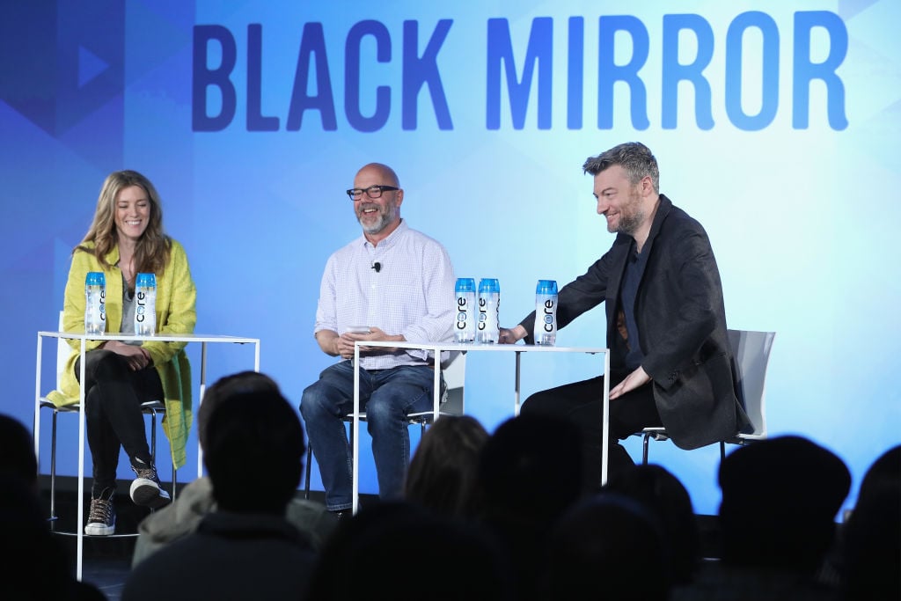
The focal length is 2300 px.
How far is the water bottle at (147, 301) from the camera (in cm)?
854.7
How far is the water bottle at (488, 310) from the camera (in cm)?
806.2
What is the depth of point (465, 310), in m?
8.086
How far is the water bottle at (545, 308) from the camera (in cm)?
822.7
